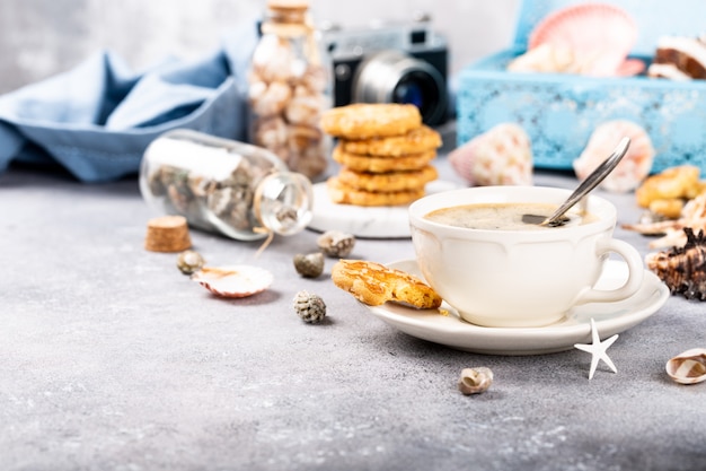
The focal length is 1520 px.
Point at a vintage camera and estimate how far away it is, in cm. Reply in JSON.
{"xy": [390, 67], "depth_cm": 127.0}
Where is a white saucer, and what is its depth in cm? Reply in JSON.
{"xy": [529, 337], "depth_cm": 72.0}
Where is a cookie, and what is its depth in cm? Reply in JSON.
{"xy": [382, 285], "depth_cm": 76.2}
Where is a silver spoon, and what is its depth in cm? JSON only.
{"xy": [582, 188], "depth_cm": 75.3}
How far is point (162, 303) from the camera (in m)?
0.859
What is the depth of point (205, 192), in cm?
98.2
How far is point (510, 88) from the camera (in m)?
1.155
